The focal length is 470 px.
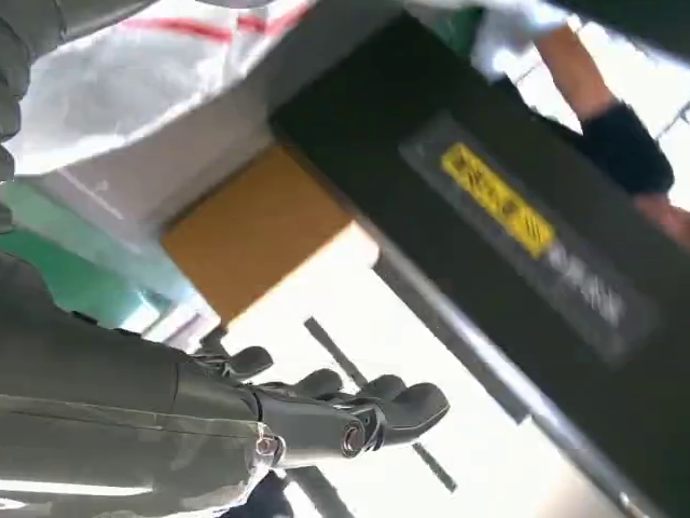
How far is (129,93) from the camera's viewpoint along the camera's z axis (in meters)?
0.180

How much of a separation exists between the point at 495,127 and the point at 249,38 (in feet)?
0.760

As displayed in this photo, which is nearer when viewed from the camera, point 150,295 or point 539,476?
point 150,295

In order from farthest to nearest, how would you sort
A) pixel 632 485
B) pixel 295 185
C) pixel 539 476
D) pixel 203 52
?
pixel 539 476, pixel 295 185, pixel 632 485, pixel 203 52

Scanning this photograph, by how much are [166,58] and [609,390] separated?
315mm

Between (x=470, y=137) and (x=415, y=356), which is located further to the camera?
(x=415, y=356)

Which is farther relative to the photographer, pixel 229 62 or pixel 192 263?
pixel 192 263

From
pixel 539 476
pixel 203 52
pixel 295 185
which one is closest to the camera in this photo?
pixel 203 52

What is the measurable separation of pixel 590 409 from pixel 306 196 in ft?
0.870

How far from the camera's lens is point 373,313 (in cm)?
255.2

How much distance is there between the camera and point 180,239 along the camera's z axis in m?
0.409

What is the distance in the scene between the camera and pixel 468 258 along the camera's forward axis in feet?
1.091

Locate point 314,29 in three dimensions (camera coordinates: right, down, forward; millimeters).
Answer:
(-22, -164, 332)

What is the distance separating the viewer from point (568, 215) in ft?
1.097

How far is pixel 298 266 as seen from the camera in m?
0.407

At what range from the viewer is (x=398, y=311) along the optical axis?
254.9 centimetres

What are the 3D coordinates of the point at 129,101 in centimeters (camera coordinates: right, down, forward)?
(-8.7, -6.3, 18.3)

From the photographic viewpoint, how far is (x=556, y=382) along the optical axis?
30.9cm

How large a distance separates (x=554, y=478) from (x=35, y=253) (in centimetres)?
254.0

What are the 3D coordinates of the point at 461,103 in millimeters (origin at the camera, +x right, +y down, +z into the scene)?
(88, -119, 359)

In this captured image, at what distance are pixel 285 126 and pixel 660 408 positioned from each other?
32.3 centimetres

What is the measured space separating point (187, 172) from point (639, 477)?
1.211 feet

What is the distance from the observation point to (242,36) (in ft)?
0.572
